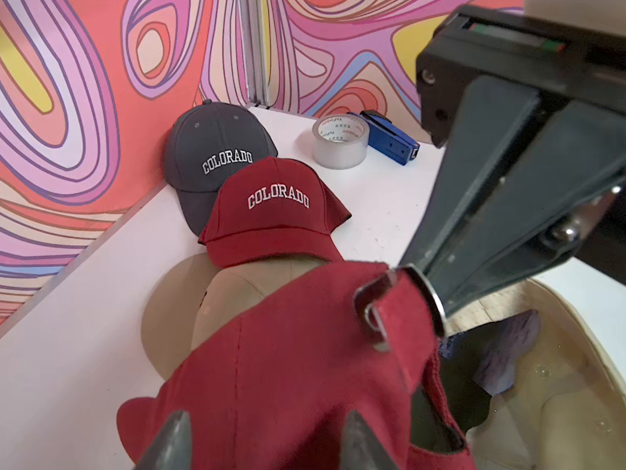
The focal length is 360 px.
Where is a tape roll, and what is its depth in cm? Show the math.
Pixel: (340, 141)
Endpoints: (313, 141), (368, 141)
Size in the image = 368 - 313 = 55 px
True size ≈ 9.1 cm
Depth = focal length * true size / size in the image = 360 * 9.1 / 55 = 59.6 cm
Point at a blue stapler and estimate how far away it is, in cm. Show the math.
Pixel: (390, 137)
Endpoints: (368, 123), (413, 159)
Size in the image = sqrt((413 - 368)^2 + (159 - 123)^2) = 58 px
True size ≈ 10.1 cm
Depth = focal length * true size / size in the image = 360 * 10.1 / 58 = 62.7 cm
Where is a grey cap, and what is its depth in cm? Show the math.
Pixel: (214, 153)
Endpoints: (175, 190), (251, 112)
Size in the image = sqrt((251 - 175)^2 + (190 - 112)^2) = 109 px
True size ≈ 16.9 cm
Depth = focal length * true size / size in the image = 360 * 16.9 / 109 = 55.8 cm
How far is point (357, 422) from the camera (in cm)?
8.5
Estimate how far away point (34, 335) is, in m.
0.440
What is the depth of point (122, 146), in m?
0.575
